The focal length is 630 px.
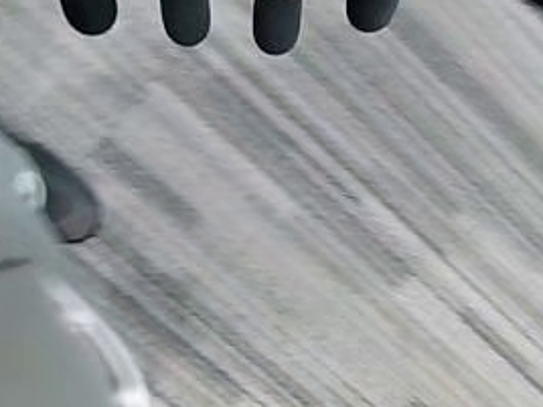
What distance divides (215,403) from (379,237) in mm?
257

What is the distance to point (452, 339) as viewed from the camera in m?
0.743

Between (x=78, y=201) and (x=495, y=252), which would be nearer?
(x=78, y=201)

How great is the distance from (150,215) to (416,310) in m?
0.320

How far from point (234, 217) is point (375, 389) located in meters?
0.263

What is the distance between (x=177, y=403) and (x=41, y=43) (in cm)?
39.9

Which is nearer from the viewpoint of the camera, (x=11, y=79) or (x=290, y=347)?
(x=11, y=79)

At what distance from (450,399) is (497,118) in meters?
0.334

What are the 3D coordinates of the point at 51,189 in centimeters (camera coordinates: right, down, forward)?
(-21.2, -1.4, 60.9)

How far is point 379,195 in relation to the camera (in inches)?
27.49

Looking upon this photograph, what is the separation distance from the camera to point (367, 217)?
0.700 metres

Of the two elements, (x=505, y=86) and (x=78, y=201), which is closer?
(x=78, y=201)

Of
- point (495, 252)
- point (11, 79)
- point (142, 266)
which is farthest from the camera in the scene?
point (495, 252)

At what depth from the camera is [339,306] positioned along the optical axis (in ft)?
2.333

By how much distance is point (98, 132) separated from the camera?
63.2 centimetres

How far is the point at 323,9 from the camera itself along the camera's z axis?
655mm

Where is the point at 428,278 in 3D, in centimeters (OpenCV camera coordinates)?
(17.9, 8.5, 72.5)

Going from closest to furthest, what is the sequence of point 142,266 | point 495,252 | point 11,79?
point 11,79
point 142,266
point 495,252

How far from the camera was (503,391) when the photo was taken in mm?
766

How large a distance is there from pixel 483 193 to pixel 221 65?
33.0 centimetres

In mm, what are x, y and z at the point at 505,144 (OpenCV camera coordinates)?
(267, -68, 716)

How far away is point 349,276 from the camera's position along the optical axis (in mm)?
707

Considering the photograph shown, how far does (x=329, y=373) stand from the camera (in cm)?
72.2
